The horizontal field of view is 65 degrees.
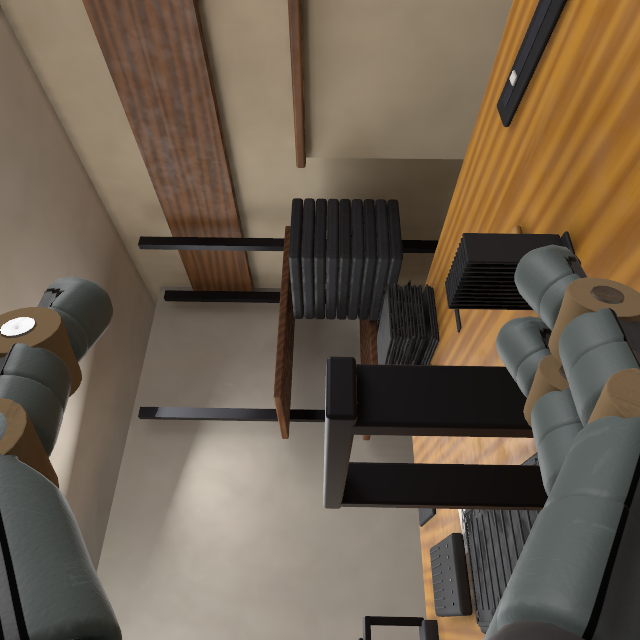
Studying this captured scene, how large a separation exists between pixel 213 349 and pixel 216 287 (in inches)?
16.78

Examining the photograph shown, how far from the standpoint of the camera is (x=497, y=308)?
0.740 metres

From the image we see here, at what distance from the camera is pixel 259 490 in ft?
9.015

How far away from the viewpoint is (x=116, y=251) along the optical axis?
116.47 inches

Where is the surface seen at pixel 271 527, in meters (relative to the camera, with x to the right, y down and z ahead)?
(-0.257, 1.101, 2.649)

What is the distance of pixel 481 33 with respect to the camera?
5.491 feet

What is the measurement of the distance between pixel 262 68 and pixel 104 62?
25.74 inches

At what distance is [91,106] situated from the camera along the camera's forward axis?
224.8cm

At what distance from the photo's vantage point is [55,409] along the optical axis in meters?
0.089

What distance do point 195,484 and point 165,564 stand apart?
41.2cm

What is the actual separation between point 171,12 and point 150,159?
28.98 inches

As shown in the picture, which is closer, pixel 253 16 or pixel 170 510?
pixel 253 16

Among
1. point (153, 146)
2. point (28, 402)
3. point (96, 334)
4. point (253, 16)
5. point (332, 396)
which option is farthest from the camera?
point (153, 146)

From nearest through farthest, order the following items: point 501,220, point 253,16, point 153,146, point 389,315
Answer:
point 501,220 → point 389,315 → point 253,16 → point 153,146

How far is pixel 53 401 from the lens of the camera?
0.089 m

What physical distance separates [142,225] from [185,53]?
1198 mm

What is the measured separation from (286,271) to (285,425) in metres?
0.803

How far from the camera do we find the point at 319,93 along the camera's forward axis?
1.874 meters

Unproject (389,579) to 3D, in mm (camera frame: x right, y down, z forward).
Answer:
(351, 1310, 2522)

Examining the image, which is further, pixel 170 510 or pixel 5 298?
pixel 170 510

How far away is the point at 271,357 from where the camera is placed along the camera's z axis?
3.171 m

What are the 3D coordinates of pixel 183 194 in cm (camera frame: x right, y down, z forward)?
(-71.3, -65.5, 260.8)

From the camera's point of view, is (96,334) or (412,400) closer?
(96,334)
